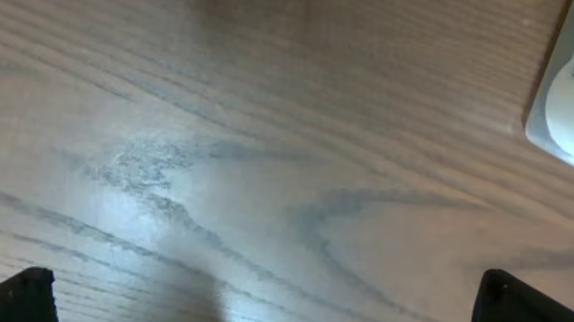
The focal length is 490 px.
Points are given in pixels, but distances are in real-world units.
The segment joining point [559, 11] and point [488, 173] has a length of 90 mm.
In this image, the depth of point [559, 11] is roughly 250 mm.
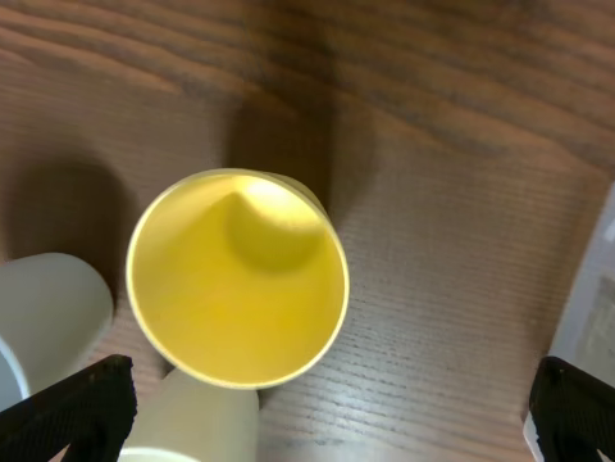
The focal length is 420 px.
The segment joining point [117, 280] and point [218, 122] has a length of 104 mm.
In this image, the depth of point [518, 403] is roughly 236 mm.
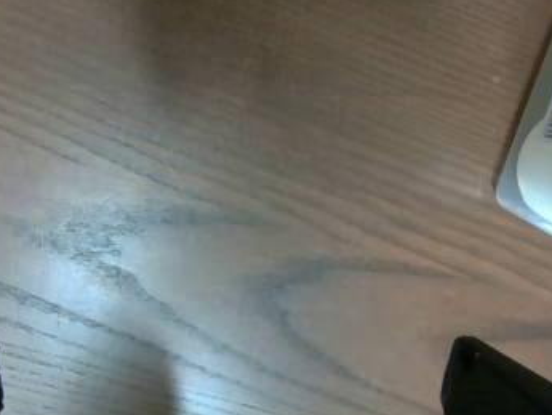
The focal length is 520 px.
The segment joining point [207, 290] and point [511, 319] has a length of 163 mm.
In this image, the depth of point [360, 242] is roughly 268 mm.
